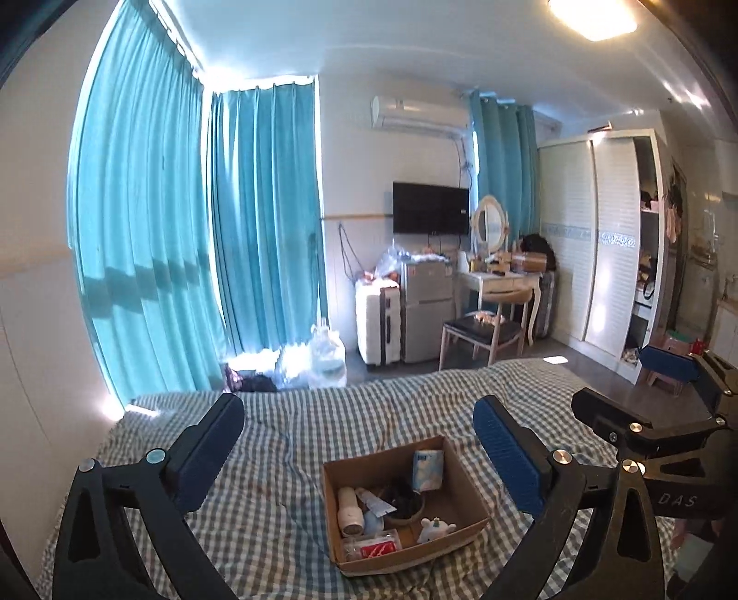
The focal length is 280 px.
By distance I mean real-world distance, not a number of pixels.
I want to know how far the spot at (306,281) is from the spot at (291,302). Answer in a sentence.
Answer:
The segment joining the spot at (306,281) and the spot at (291,302) has a length of 22 centimeters.
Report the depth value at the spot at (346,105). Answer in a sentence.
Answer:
Along the camera's viewing axis, the spot at (346,105) is 195 centimeters out.
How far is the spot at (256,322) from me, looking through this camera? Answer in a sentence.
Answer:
The camera is separated from the spot at (256,322) by 242 centimeters.
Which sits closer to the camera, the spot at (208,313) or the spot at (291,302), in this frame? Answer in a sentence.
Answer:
Checking the spot at (208,313) against the spot at (291,302), the one with less depth is the spot at (208,313).
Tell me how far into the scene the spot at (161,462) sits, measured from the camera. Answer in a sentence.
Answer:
The spot at (161,462) lies at roughly 6 centimeters from the camera.
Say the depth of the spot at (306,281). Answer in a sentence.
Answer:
In camera coordinates, the spot at (306,281) has a depth of 243 centimeters.
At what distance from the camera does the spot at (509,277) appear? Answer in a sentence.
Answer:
In camera coordinates, the spot at (509,277) has a depth of 211 centimeters.
